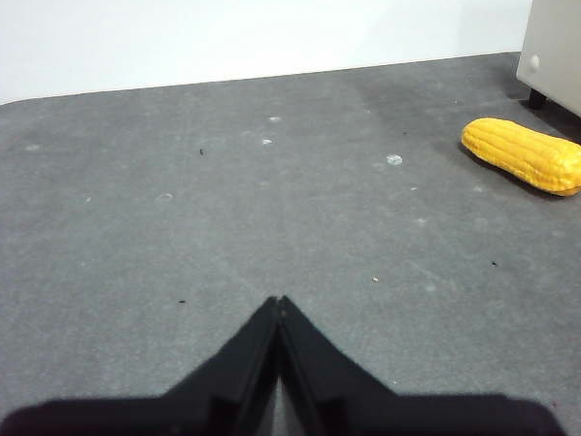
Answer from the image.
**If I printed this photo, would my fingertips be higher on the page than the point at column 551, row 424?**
yes

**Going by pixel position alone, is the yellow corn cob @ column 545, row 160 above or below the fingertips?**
above

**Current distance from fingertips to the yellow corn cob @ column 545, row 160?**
32.9 centimeters

